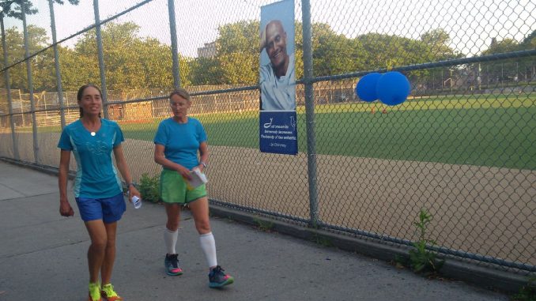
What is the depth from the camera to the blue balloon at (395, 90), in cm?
431.6
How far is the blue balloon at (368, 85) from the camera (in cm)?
459.4
